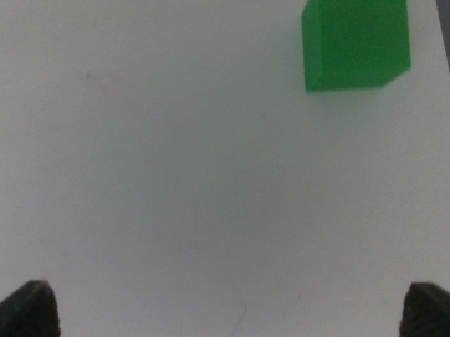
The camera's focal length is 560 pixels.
the green cube ahead of fingertips along the tool axis: 21 cm
the green cube vert. offset from the gripper axis, wrist cam: Up: 4 cm
sideways offset of the green cube from fingertips: Right: 8 cm
